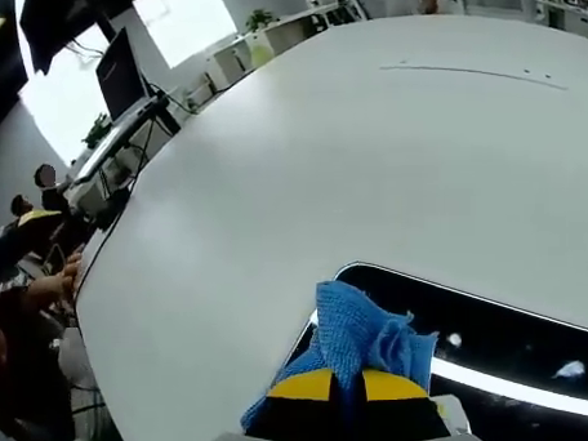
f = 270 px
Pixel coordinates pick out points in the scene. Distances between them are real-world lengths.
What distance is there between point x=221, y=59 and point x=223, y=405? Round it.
495 cm

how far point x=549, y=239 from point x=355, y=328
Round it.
14 cm

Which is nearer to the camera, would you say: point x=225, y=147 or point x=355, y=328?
point x=355, y=328

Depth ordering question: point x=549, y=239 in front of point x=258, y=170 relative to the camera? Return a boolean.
true

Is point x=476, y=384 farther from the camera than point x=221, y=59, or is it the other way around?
point x=221, y=59

